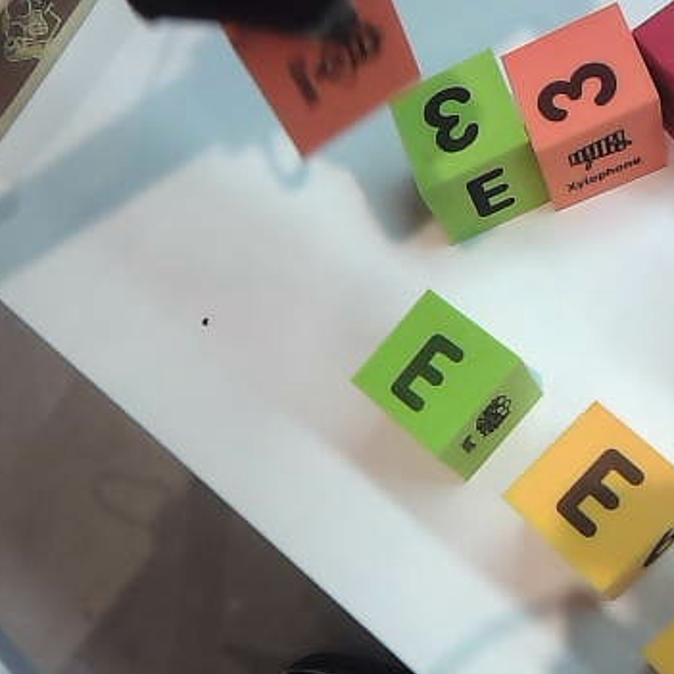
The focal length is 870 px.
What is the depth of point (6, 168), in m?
0.530
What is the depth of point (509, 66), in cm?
36.5
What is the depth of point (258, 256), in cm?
44.9
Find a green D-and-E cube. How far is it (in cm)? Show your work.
Position in the image: (440, 375)
Edge pixels: (392, 334), (508, 432)
Span in the image = √((508 - 392)² + (432 - 334)²) = 152 px
Actual span ≈ 6.5 cm
Distance = focal length · actual span / span in the image = 870 · 6.5 / 152 = 37.2 cm
